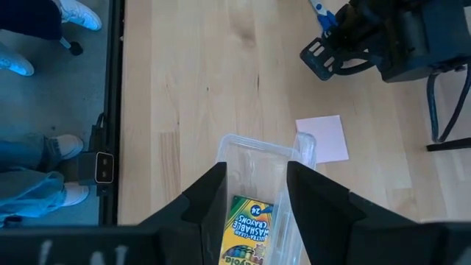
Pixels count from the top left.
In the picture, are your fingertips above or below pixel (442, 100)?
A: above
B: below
B: below
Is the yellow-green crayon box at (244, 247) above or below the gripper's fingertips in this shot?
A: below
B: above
A: below
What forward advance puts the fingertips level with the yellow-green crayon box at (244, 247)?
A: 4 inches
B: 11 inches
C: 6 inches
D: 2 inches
C: 6 inches
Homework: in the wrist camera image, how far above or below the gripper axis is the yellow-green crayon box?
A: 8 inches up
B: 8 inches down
B: 8 inches down
